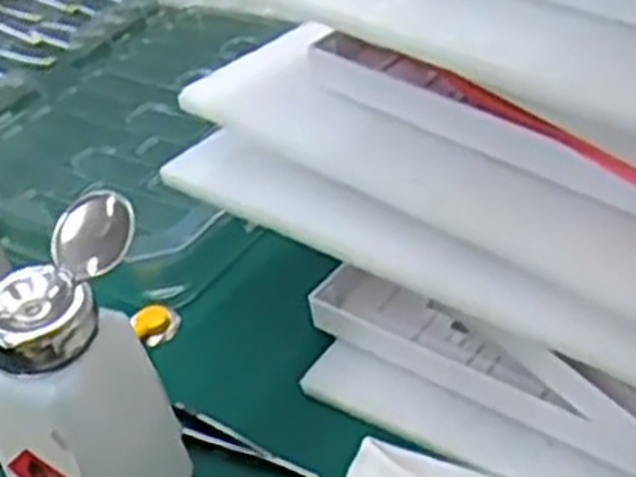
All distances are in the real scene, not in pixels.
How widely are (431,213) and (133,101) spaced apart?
0.348 m

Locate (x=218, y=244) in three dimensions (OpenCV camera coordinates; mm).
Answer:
(-53, 4, 536)

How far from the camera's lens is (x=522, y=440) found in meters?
0.418

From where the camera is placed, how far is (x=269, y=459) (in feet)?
1.408

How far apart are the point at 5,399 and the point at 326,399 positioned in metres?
0.151

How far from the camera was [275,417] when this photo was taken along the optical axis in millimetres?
464

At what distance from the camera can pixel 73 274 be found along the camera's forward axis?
362 mm

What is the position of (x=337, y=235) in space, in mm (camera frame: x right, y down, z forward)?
(8, -1, 417)

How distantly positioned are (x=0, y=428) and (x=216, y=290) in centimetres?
16.4

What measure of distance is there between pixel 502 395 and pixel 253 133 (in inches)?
6.38

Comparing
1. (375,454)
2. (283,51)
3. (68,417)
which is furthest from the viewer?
(283,51)

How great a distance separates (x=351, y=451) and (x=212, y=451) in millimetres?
63

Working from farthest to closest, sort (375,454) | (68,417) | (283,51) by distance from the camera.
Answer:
1. (283,51)
2. (375,454)
3. (68,417)

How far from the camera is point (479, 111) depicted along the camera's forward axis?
0.400 metres

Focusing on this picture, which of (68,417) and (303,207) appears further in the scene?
(303,207)

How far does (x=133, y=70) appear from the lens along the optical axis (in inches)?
28.13

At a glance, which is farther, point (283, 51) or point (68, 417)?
point (283, 51)

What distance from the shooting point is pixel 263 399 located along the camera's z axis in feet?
1.553

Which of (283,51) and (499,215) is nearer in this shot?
(499,215)

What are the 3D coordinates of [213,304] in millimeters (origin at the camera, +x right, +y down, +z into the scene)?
(-53, 34, 514)

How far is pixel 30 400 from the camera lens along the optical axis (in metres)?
0.357

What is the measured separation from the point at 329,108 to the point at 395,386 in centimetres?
12.9

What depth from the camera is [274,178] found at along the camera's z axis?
44.1 centimetres
